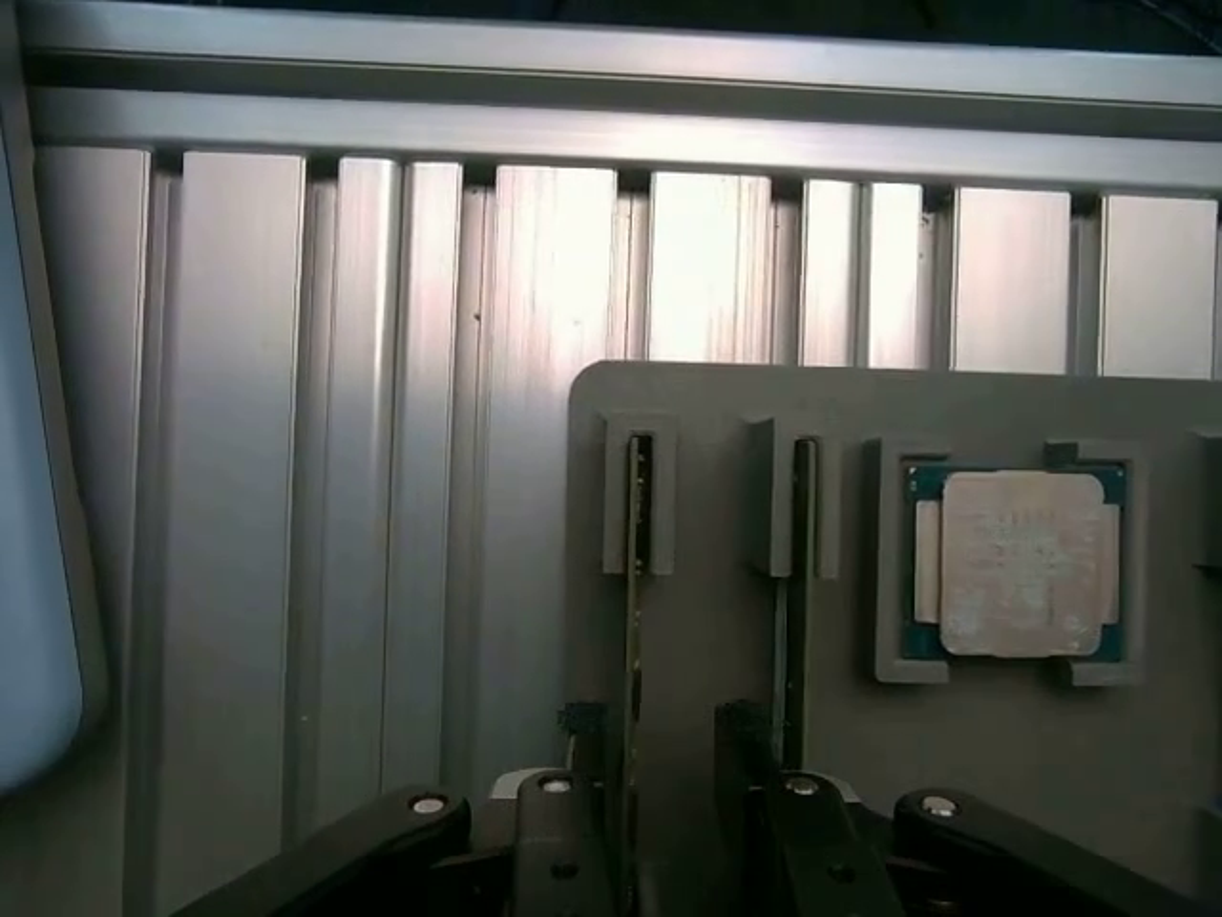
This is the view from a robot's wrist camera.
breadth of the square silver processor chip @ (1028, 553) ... 1.9 in
